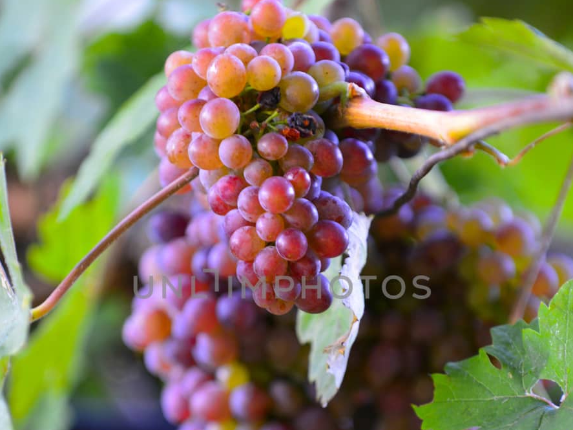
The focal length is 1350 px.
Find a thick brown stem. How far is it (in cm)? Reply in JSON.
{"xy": [110, 240], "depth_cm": 39.3}
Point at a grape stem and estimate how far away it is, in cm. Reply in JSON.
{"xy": [551, 222], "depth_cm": 44.3}
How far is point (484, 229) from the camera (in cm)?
48.1
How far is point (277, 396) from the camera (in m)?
0.471
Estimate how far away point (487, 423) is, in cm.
39.9
